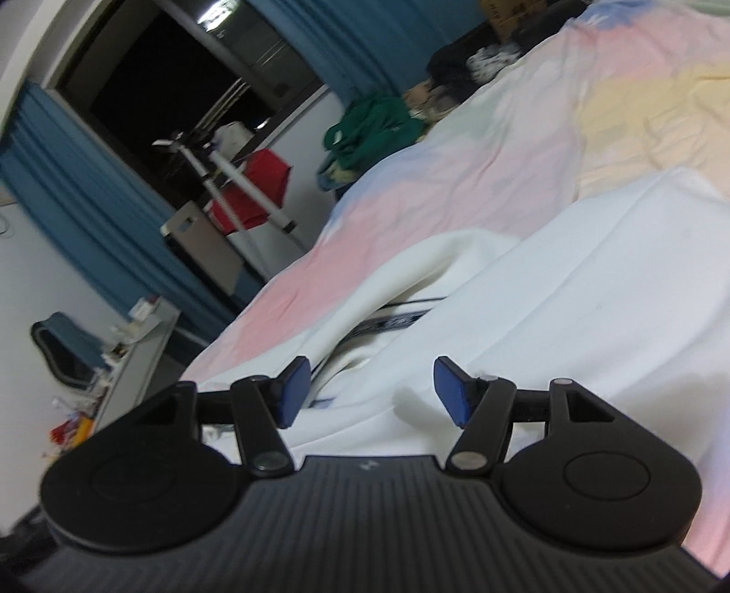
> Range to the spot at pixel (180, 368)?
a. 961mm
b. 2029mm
b
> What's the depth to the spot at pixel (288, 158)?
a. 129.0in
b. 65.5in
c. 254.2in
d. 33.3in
b
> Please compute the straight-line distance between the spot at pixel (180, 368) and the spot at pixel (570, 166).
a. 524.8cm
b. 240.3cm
b
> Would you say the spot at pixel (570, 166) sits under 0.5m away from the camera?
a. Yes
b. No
a
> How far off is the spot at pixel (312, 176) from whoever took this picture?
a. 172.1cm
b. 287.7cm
a
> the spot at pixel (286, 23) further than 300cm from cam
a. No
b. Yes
a
